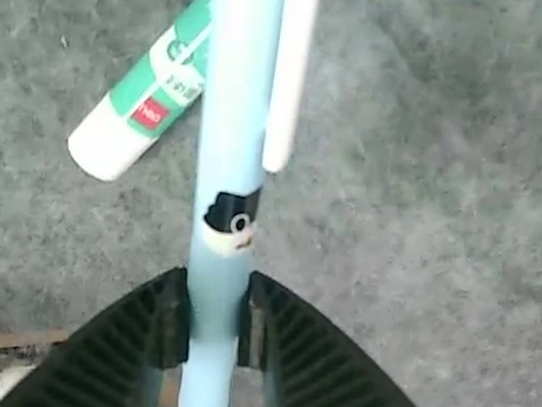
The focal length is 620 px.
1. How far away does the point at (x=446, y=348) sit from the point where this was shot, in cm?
The camera sees the point at (x=446, y=348) at a depth of 25.1 centimeters.
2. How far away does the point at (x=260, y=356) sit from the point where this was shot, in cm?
The camera sees the point at (x=260, y=356) at a depth of 12.2 centimeters.
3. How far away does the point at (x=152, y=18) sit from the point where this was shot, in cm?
The camera sees the point at (x=152, y=18) at a depth of 18.5 centimeters.
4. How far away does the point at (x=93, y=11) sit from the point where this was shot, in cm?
The camera sees the point at (x=93, y=11) at a depth of 18.4 centimeters.
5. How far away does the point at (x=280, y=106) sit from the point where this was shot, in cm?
The camera sees the point at (x=280, y=106) at a depth of 10.4 centimeters.
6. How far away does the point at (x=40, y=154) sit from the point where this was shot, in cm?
The camera sees the point at (x=40, y=154) at a depth of 20.7 centimeters.
